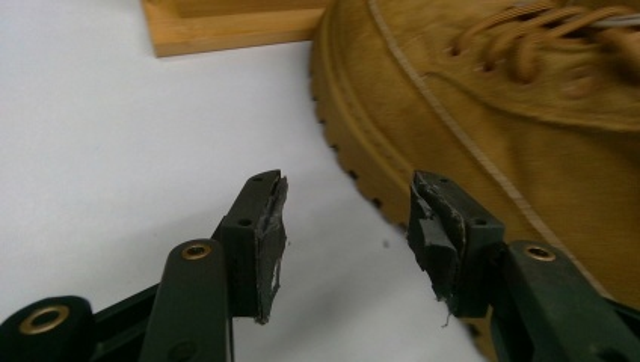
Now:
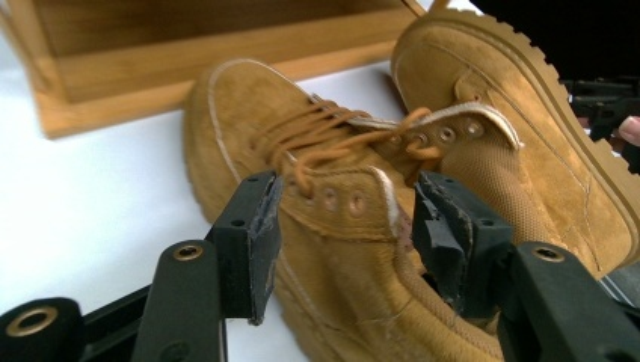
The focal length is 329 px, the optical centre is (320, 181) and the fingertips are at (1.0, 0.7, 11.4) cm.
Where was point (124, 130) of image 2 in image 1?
[242, 55]
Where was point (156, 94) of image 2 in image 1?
[279, 18]
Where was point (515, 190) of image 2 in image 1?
out of view
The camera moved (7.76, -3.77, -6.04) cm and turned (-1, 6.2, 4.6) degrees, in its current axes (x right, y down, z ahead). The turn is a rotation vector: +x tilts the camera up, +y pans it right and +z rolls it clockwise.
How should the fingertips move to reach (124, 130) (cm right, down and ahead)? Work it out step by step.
In image 1: (242, 55)
Lens distortion: small
Corrected for the turn = (242, 55) rotated by (1, -6.2, -4.6) degrees = (192, 52)
Parallax in y = 52 − 130 = -78 px
Pixels from centre = 52 − 181 = -129 px
Depth = (focal length × move down − pixels from centre × move ahead) / parallax = (329 × (-3.77) − (-129) × (-6.04)) / (-78) = (-1240.33 − 779.16) / (-78) = -2019.49 / (-78) = 25.9 cm
Right of the camera ≈ -15.6 cm
Down from the camera ≈ -4.0 cm
Offset = (right, down, depth) − fingertips = (-15.6, -4.0, 25.9) − (1.0, 0.7, 11.4) = (-16.6, -4.7, 14.5) cm
Would closing now pinch that exact spot? no
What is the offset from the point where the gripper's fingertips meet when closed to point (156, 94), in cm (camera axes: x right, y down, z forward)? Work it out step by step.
In image 1: (279, 18)
Lens distortion: small
Corrected for the turn = (279, 18) rotated by (1, -6.2, -4.6) degrees = (228, 12)
Parallax in y = 12 − 94 = -82 px
Pixels from centre = 12 − 181 = -169 px
Depth = (focal length × move down − pixels from centre × move ahead) / parallax = (329 × (-3.77) − (-169) × (-6.04)) / (-82) = (-1240.33 − 1020.76) / (-82) = -2261.09 / (-82) = 27.6 cm
Right of the camera ≈ -13.9 cm
Down from the camera ≈ -7.4 cm
Offset = (right, down, depth) − fingertips = (-13.9, -7.4, 27.6) − (1.0, 0.7, 11.4) = (-14.9, -8.1, 16.2) cm
Would closing now pinch that exact spot? no
